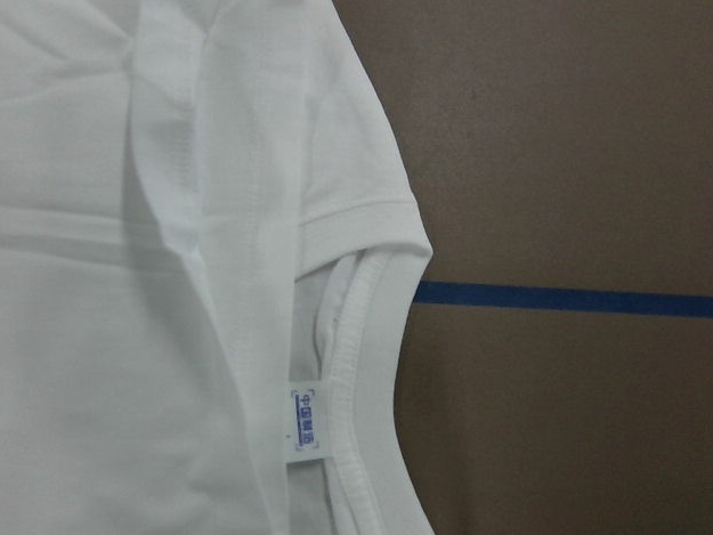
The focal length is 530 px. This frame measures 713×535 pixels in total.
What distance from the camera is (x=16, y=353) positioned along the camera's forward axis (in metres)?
0.206

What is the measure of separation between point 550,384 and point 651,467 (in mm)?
55

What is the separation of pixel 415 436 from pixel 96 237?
6.15 inches

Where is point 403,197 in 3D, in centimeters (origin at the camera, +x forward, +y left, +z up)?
(23.5, -2.1, 3.1)

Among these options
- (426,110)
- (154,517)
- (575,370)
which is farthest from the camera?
(426,110)

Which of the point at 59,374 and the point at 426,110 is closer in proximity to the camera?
the point at 59,374

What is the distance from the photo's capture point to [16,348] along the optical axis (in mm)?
206

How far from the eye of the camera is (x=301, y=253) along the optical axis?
0.747 ft

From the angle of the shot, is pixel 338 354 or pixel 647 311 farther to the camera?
pixel 647 311

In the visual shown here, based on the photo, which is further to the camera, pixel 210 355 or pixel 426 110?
pixel 426 110

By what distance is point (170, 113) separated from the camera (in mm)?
235

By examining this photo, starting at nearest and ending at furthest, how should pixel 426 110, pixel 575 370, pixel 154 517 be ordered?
pixel 154 517
pixel 575 370
pixel 426 110

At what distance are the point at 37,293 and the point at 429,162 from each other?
177 mm

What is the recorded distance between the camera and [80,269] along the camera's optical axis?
216mm

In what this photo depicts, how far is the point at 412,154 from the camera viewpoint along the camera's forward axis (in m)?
0.247

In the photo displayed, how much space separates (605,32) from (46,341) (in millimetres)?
302

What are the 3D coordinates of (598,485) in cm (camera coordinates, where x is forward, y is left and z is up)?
(22.0, -10.1, -9.1)

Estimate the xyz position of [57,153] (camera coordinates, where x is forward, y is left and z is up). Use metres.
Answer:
(0.226, 0.128, 0.049)

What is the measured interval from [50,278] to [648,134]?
0.283 meters

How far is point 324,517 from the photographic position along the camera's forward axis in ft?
0.680

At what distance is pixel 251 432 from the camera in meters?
0.205

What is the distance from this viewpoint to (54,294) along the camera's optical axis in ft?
0.697

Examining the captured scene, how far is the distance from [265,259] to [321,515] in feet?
0.344
